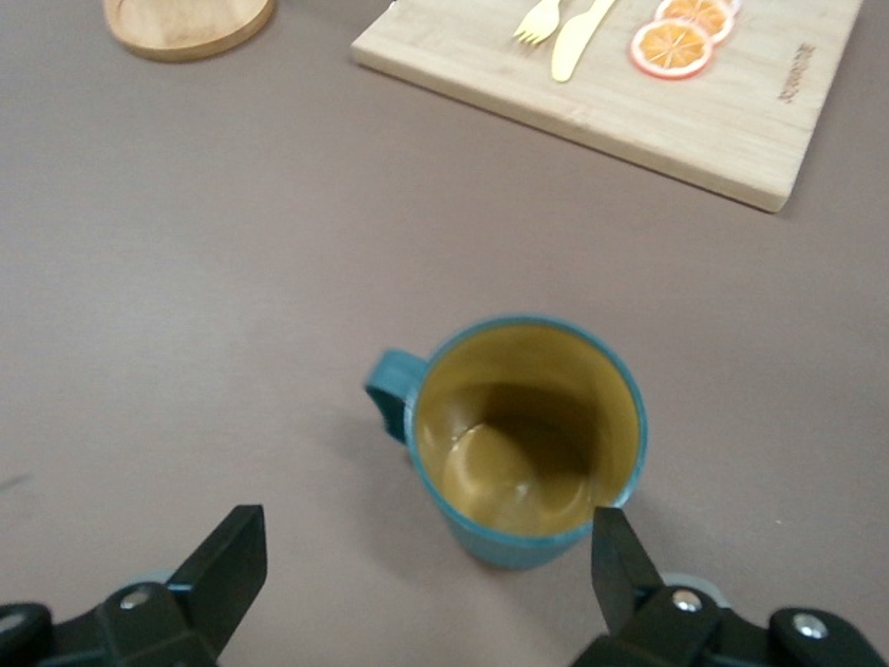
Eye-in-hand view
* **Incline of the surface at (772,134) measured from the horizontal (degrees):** 2
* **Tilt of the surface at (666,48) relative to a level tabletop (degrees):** 6
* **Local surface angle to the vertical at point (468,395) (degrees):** 7
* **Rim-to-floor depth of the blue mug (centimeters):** 8.4
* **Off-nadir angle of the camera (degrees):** 28
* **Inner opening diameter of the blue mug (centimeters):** 8.1
